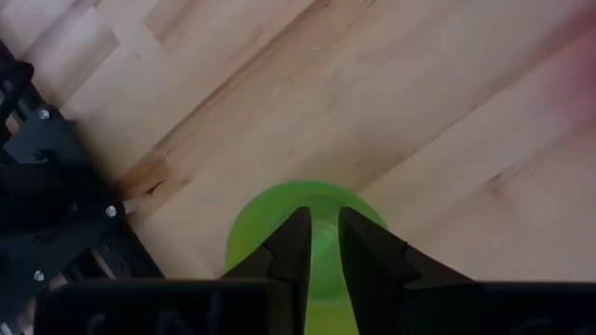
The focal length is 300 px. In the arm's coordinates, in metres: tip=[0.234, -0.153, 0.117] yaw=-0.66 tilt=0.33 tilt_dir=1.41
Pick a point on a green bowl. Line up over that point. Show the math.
Green bowl: pixel (319, 195)
Spot straight below the gripper: (341, 184)
Gap right in the image ≈ -0.018 m
Gap up in the image ≈ -0.009 m
Image right, in the arm's axes = (cos(yaw), sin(yaw)) = (cos(-0.66), sin(-0.66)) = (0.790, -0.613)
Image up, in the arm's axes = (-sin(yaw), cos(yaw)) = (0.613, 0.790)
Move = gap right × image right + gap up × image up = -0.018 × (0.790, -0.613) + (-0.009) × (0.613, 0.790) = (-0.020, 0.004) m
Goal = tip + move = (0.234, -0.153) + (-0.020, 0.004) = (0.214, -0.149) m
Distance to move = √((-0.020)² + 0.004²) = 0.02040 m
Already lined up (within 0.02 m)? 0.02040 ≥ 0.02, so no
